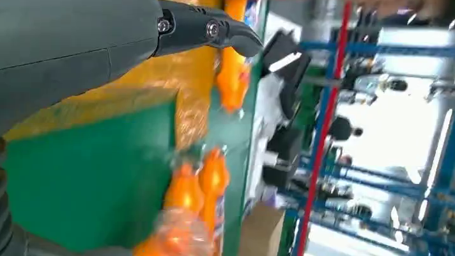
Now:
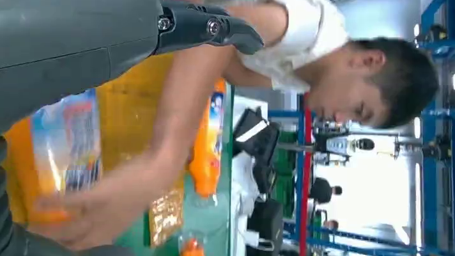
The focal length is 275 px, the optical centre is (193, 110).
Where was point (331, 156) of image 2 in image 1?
[358, 95]
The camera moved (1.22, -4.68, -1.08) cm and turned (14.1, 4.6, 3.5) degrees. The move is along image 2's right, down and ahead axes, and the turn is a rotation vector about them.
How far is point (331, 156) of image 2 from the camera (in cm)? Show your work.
Match in image 1: (358, 95)
Lens distortion: small
With the camera's turn undone = (358, 95) rotated by (-14.1, -4.6, -3.5) degrees = (332, 153)
Disparity in y = 153 − 156 = -3 px, too small to triangulate
Estimated depth ≈ 393.9 cm
